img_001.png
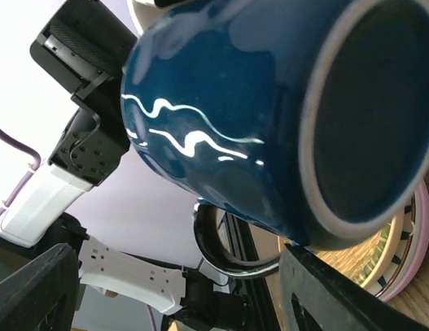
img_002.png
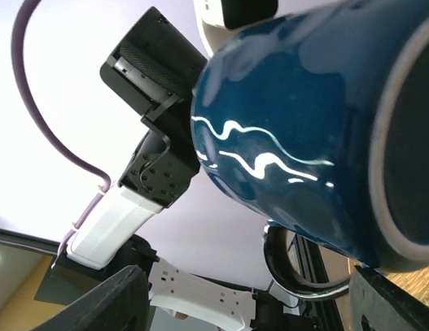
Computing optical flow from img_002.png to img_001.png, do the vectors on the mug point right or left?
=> left
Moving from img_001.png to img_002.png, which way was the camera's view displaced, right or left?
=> left
